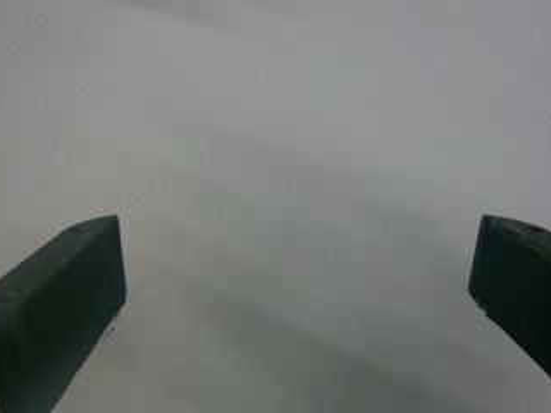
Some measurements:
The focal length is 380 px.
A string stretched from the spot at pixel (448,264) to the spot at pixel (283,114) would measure 0.087 meters.
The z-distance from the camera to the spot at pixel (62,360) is 0.067 meters.
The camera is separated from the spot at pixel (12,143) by 0.155 meters.
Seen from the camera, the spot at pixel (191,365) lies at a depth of 0.120 meters.
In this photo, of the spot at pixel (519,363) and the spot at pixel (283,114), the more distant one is the spot at pixel (283,114).
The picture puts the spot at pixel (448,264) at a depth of 0.134 meters.
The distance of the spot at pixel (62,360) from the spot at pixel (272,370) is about 0.070 meters.
